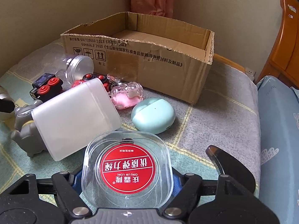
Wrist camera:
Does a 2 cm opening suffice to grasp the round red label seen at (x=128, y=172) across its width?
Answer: No.
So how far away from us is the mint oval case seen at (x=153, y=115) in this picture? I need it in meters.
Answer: 0.183 m.
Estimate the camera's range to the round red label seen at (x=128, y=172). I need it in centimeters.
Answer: 10.3 cm.
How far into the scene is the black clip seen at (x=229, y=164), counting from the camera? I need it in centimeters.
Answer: 15.4 cm.
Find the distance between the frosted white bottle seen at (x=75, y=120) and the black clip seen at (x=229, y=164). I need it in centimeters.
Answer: 17.9 cm.
